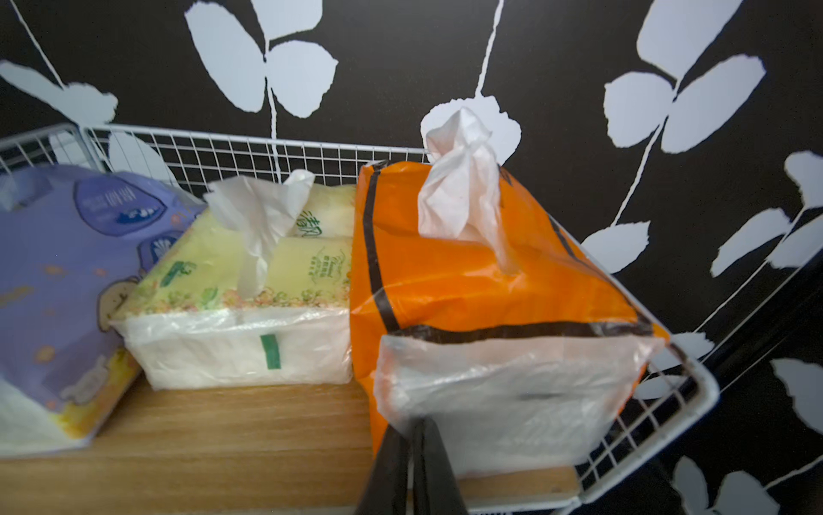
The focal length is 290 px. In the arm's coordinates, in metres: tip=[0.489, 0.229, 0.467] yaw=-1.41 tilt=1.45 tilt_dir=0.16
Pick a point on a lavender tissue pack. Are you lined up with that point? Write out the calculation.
Lavender tissue pack: pixel (90, 226)
Spot straight below the gripper: (409, 429)
Gap right in the image ≈ -0.152 m
Gap up in the image ≈ 0.068 m
Image right, in the arm's axes = (cos(yaw), sin(yaw)) = (cos(-1.41), sin(-1.41)) = (0.160, -0.987)
Image up, in the arm's axes = (-sin(yaw), cos(yaw)) = (0.987, 0.160)
Move = gap right × image right + gap up × image up = -0.152 × (0.160, -0.987) + 0.068 × (0.987, 0.160) = (0.043, 0.161) m
New position = tip + move = (0.489, 0.229) + (0.043, 0.161) = (0.532, 0.390) m
Distance to move = √(0.043² + 0.161²) = 0.167 m
Lined up (within 0.02 m)? 0.167 ≥ 0.02, so no
